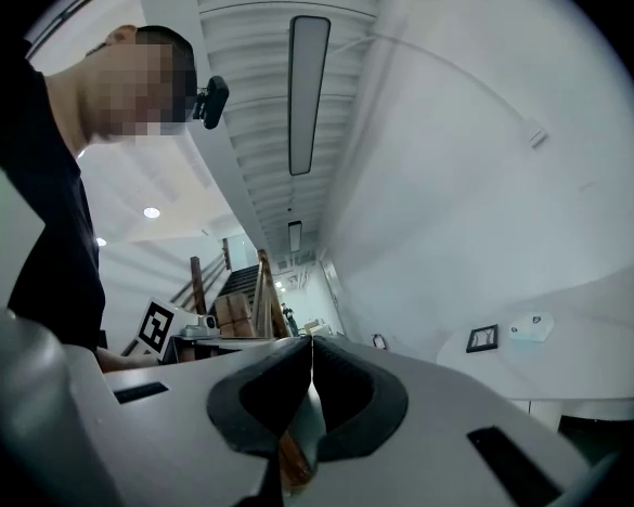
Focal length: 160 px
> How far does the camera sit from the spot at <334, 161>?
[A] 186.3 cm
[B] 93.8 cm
[A]
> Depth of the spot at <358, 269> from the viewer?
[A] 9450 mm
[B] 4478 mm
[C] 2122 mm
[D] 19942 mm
[C]
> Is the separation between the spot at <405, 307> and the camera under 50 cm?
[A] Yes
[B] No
[B]
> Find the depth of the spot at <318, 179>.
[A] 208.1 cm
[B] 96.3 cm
[A]
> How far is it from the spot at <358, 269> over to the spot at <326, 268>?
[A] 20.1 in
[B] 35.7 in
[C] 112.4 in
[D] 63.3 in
[D]
